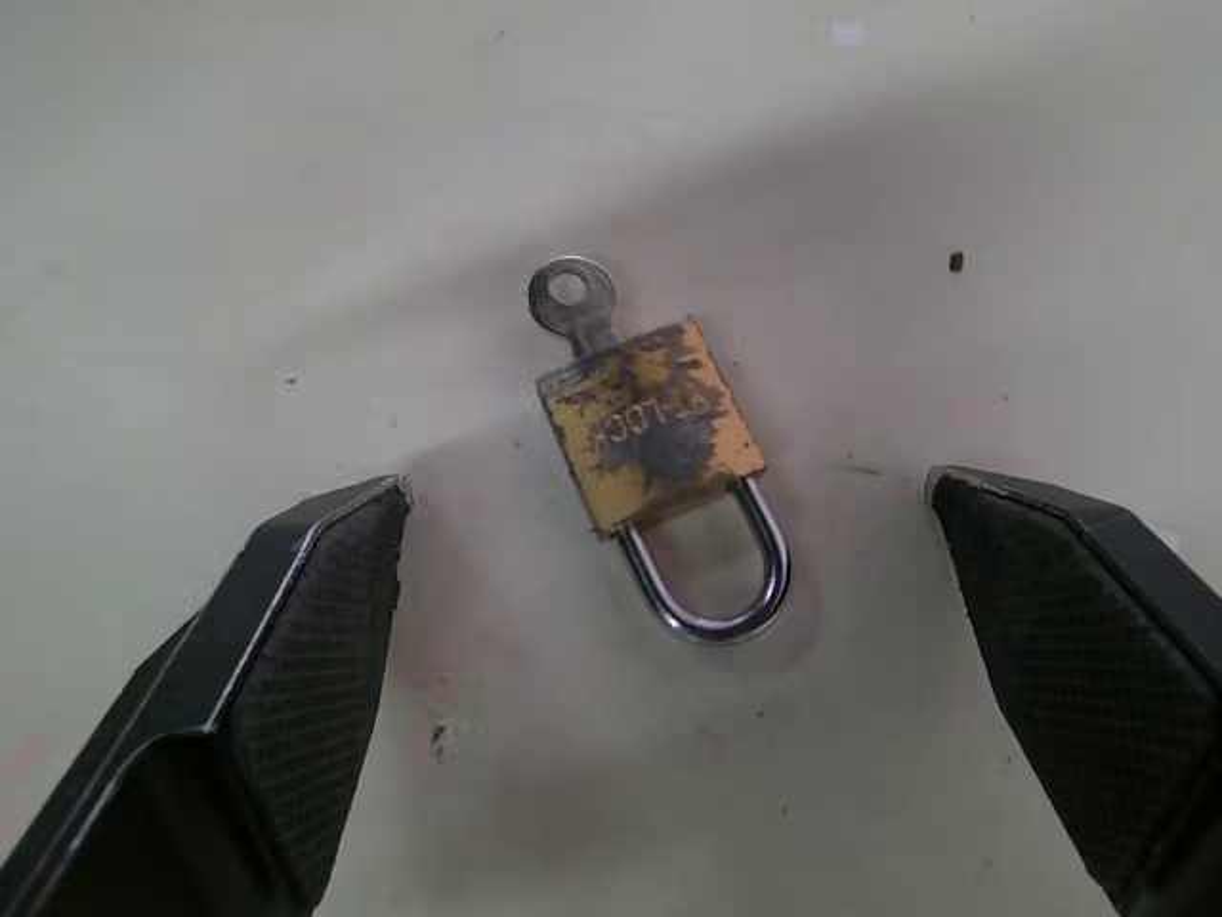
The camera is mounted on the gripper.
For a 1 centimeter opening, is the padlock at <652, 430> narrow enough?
no
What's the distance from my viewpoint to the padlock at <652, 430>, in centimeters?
10.0 centimeters
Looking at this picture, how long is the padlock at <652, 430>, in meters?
0.061 meters
